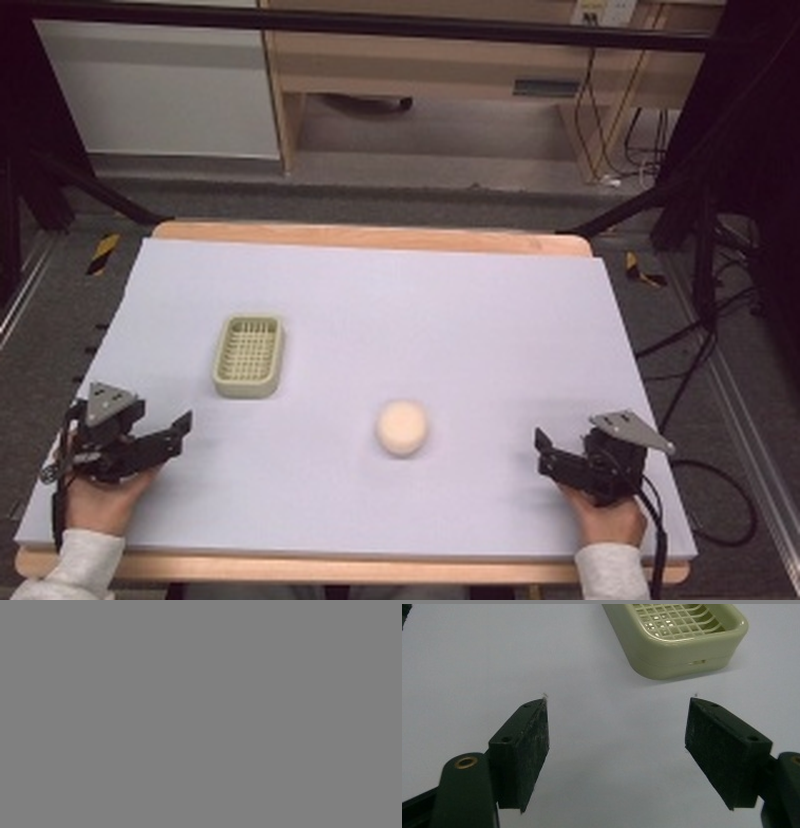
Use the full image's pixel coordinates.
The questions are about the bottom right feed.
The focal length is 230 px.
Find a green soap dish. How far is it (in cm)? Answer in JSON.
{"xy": [673, 622], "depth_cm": 18.8}
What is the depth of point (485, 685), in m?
0.166
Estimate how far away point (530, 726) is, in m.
0.079
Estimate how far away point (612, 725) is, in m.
0.150
